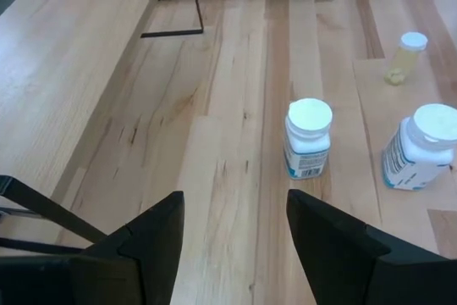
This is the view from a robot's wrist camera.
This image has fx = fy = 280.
What is the projected distance from the fingertips to the small yellowish vial along the approach direction? Tell me briefly. About 9.6 inches along the axis.
Shift the hand to face the small yellowish vial: how much over and up or down? Tell me briefly. 8.7 inches right and 2.2 inches up.
